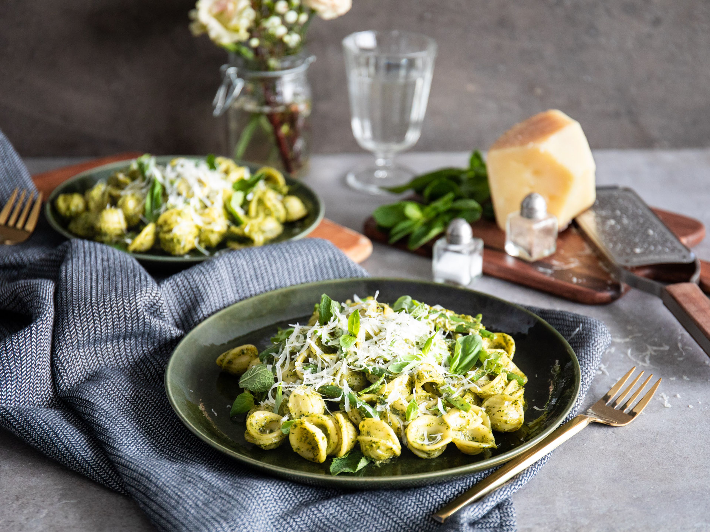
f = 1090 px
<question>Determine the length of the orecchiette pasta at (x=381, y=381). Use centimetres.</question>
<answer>20 centimeters</answer>
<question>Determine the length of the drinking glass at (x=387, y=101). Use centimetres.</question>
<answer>16 centimeters</answer>
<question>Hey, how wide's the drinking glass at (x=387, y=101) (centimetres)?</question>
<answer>7 centimeters</answer>
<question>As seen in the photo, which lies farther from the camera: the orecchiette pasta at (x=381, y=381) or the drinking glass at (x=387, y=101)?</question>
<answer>The drinking glass</answer>
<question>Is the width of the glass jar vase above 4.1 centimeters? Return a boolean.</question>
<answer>True</answer>
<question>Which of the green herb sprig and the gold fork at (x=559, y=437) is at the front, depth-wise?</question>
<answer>The gold fork</answer>
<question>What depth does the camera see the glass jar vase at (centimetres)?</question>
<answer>107 centimeters</answer>
